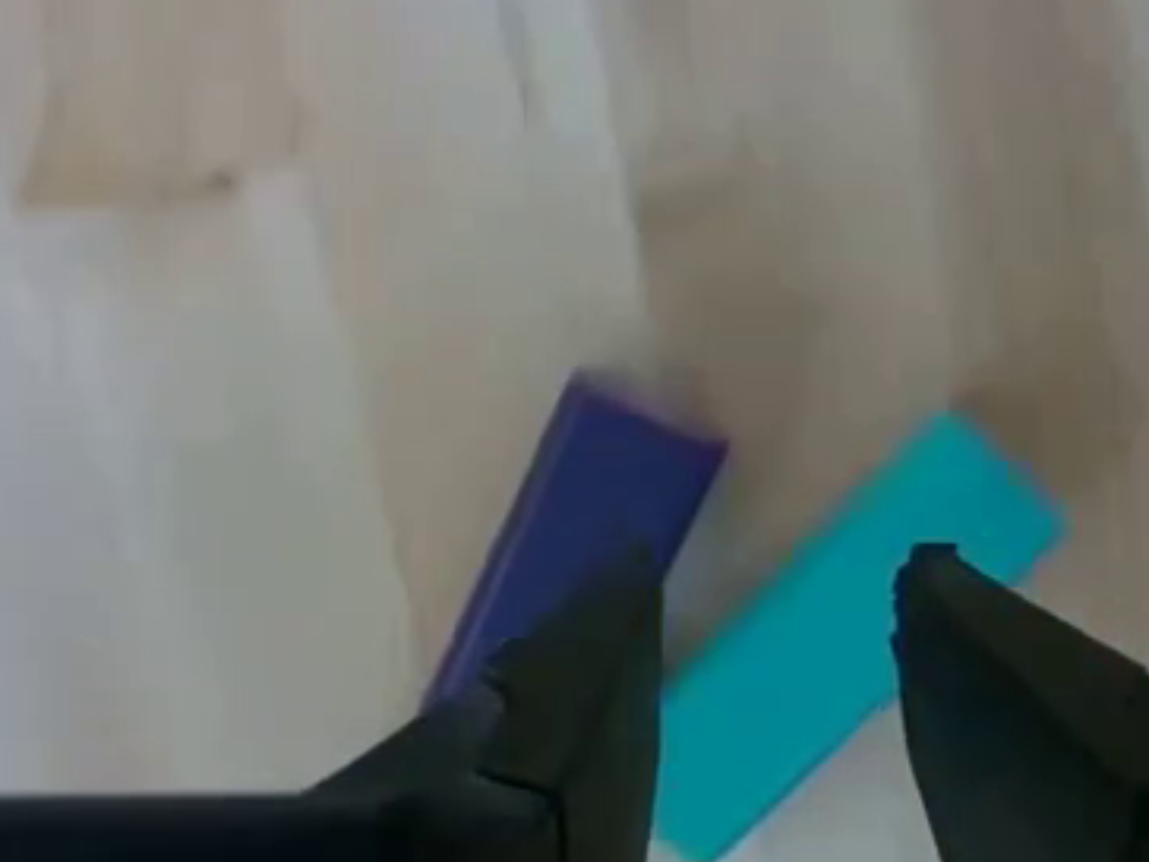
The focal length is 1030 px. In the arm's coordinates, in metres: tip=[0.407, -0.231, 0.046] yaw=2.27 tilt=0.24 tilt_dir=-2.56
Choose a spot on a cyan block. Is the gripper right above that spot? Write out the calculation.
Cyan block: pixel (853, 633)
Where the gripper would land: (746, 498)
Offset right in the picture ~ 0.015 m
Offset up in the picture ~ -0.018 m
Picture right, in the arm's axes = (cos(yaw), sin(yaw)) = (cos(2.27), sin(2.27)) = (-0.644, 0.765)
Picture up, in the arm's axes = (-sin(yaw), cos(yaw)) = (-0.765, -0.644)
Move = offset right * picture right + offset up * picture up = 0.015 * (-0.644, 0.765) + (-0.018) * (-0.765, -0.644) = (0.004, 0.023) m
Goal = tip + move = (0.407, -0.231) + (0.004, 0.023) = (0.411, -0.208) m
Distance to move = sqrt(0.004**2 + 0.023**2) = 0.023 m
Lined up (within 0.02 m)? 0.023 >= 0.02, so no
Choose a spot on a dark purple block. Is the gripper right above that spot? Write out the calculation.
Dark purple block: pixel (585, 525)
Where the gripper would land: (746, 498)
Offset right in the picture ~ -0.024 m
Offset up in the picture ~ -0.002 m
Picture right, in the arm's axes = (cos(yaw), sin(yaw)) = (cos(2.27), sin(2.27)) = (-0.644, 0.765)
Picture up, in the arm's axes = (-sin(yaw), cos(yaw)) = (-0.765, -0.644)
Move = offset right * picture right + offset up * picture up = -0.024 * (-0.644, 0.765) + (-0.002) * (-0.765, -0.644) = (0.017, -0.017) m
Goal = tip + move = (0.407, -0.231) + (0.017, -0.017) = (0.424, -0.248) m
Distance to move = sqrt(0.017**2 + (-0.017)**2) = 0.024 m
Lined up (within 0.02 m)? 0.024 >= 0.02, so no
